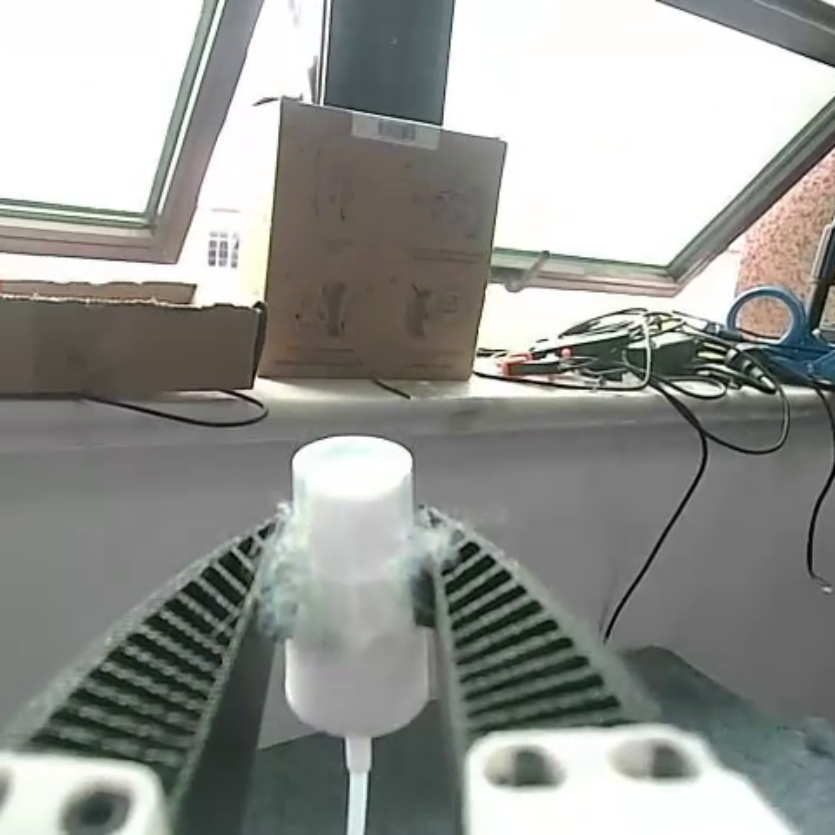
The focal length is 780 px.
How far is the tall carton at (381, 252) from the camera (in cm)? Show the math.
Real size ≈ 18.6 cm
Opposite edges: (369, 378), (394, 118)
Apparent size = √((394 − 369)² + (378 − 118)²) = 261 px
Depth = focal length × real size / apparent size = 780 × 18.6 / 261 = 55.6 cm
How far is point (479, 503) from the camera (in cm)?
64.4
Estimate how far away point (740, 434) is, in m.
0.79
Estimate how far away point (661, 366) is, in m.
0.76
